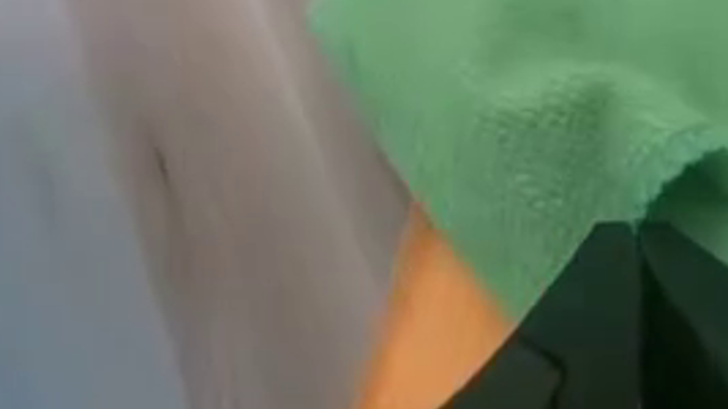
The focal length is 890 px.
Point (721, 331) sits 73 mm from the camera.
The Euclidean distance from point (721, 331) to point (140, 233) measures 144 mm.
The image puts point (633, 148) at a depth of 117 mm.
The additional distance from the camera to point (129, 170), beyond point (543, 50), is 61 mm.
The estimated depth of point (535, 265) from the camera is 132 mm.
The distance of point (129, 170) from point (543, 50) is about 99 mm.
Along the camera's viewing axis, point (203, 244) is 188 mm out.
